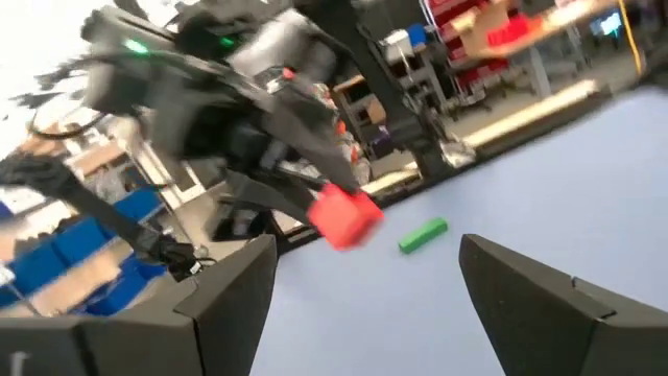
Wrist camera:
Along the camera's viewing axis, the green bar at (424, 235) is 0.476 m out.
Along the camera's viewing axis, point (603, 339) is 0.055 m out.
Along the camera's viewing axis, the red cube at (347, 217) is 0.210 m out.
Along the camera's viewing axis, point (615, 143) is 0.460 m out.
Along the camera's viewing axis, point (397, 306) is 0.396 m out.
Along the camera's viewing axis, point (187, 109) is 0.214 m out.
